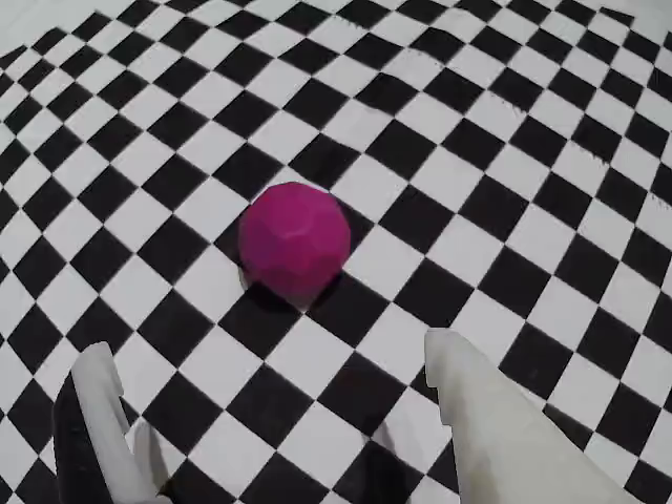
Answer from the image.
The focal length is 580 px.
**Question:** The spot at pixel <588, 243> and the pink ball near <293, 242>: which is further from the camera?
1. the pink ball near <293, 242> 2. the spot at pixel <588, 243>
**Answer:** 2.

